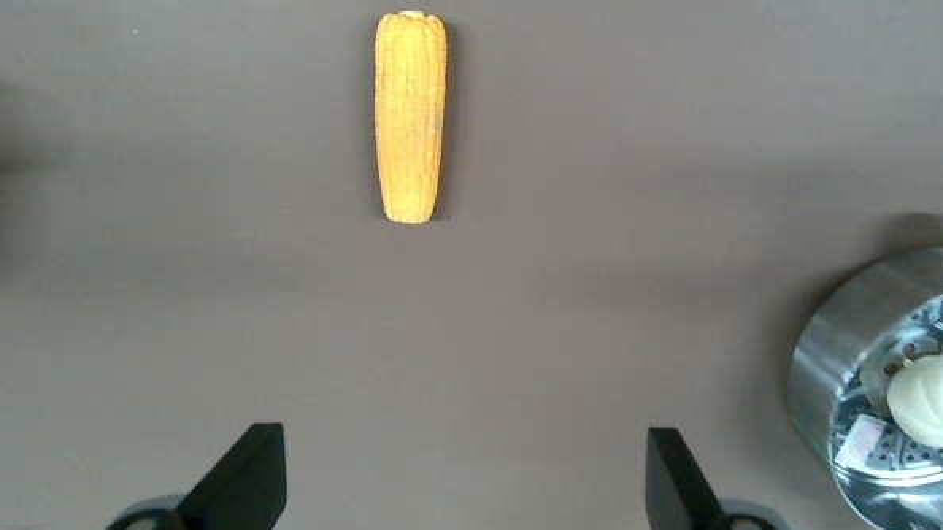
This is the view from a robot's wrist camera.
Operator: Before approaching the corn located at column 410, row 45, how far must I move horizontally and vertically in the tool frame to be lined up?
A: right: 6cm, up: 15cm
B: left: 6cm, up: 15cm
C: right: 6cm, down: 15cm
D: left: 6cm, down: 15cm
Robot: B
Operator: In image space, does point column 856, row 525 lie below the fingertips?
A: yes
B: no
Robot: A
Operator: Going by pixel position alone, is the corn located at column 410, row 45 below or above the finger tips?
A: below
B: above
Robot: B
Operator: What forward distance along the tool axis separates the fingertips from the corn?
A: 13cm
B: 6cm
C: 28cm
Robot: C
